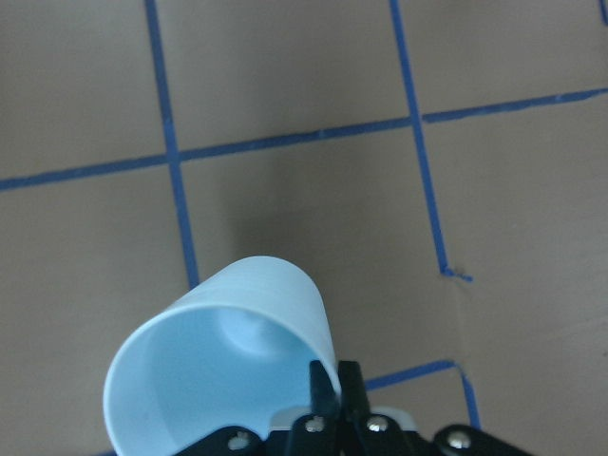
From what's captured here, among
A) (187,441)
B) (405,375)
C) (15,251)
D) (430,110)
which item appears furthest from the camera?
(430,110)

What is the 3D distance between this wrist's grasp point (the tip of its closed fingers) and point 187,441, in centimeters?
6.8

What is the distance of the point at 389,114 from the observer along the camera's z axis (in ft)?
1.453

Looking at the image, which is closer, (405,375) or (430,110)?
(405,375)

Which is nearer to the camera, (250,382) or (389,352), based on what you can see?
(250,382)

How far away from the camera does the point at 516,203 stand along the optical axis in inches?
18.03

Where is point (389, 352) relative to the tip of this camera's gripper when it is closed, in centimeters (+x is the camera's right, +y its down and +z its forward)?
(6.8, 6.1, 26.3)

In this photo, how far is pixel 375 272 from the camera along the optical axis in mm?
427

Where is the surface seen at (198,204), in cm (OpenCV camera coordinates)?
(-9.9, -2.3, 40.4)

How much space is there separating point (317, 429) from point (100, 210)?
34.1 cm

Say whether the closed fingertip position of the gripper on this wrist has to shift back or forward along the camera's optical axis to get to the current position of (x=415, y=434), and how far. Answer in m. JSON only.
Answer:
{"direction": "back", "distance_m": 0.041}

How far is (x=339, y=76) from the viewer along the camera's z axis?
43.7cm

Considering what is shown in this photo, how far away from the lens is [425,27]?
1.497 feet

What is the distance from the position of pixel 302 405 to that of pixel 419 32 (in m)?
0.402

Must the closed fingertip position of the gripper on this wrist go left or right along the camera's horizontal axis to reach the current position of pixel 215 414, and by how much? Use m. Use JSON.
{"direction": "left", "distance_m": 0.052}

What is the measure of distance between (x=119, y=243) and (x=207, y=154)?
112mm

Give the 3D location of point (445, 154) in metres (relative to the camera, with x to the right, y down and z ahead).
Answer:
(0.141, -0.077, 0.449)

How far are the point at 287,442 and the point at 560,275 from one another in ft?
1.444

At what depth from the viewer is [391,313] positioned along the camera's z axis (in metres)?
0.426

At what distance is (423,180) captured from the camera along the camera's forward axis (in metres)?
0.443

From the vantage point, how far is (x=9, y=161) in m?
0.380

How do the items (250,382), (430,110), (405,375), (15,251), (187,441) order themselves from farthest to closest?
(430,110) > (405,375) > (15,251) > (250,382) > (187,441)

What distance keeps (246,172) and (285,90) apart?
0.089m

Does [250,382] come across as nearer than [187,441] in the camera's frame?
No

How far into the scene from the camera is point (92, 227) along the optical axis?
38.7 cm

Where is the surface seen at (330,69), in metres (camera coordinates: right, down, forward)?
(0.023, -0.158, 0.435)

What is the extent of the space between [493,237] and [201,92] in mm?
322
